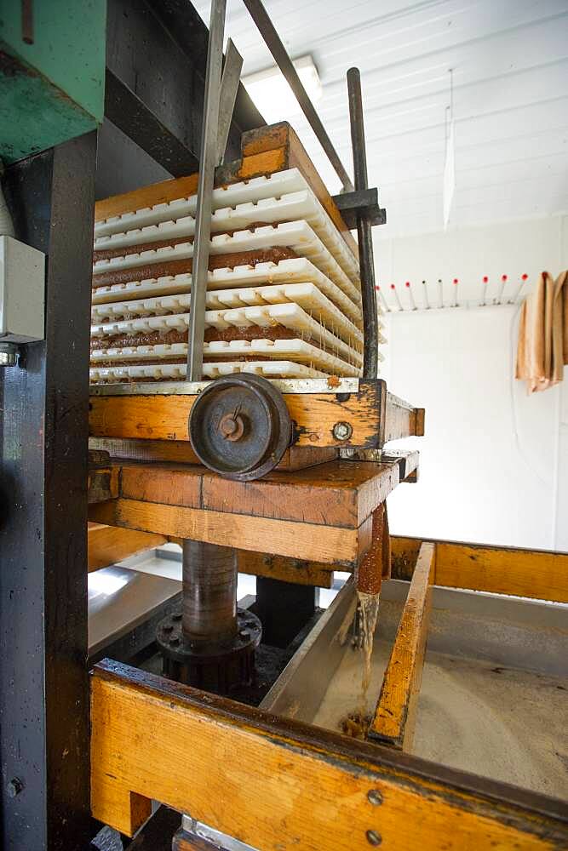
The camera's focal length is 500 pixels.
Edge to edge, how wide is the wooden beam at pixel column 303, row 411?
11.4 cm wide.
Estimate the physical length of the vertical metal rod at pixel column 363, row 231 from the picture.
About 85.3 cm.
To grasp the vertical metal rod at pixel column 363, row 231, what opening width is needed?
I'd say 3.5 cm.
